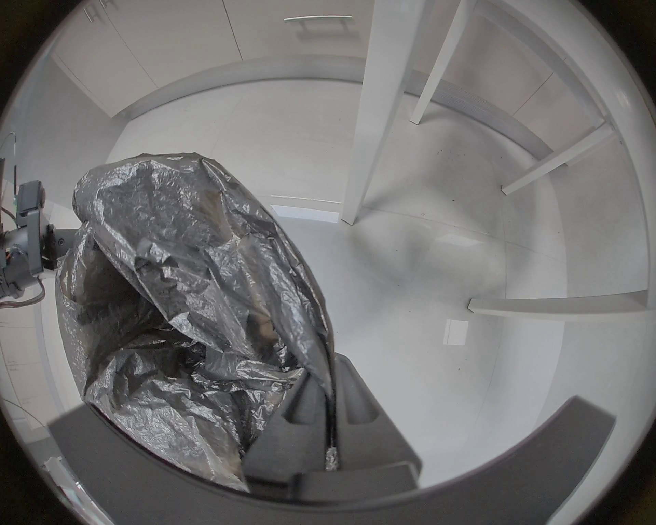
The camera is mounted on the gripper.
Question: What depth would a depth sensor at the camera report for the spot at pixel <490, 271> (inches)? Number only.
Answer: 13.2

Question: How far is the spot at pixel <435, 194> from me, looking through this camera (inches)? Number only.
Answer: 14.0

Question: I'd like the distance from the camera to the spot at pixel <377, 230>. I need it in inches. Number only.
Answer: 13.6

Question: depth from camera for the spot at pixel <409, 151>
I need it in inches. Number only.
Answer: 14.6

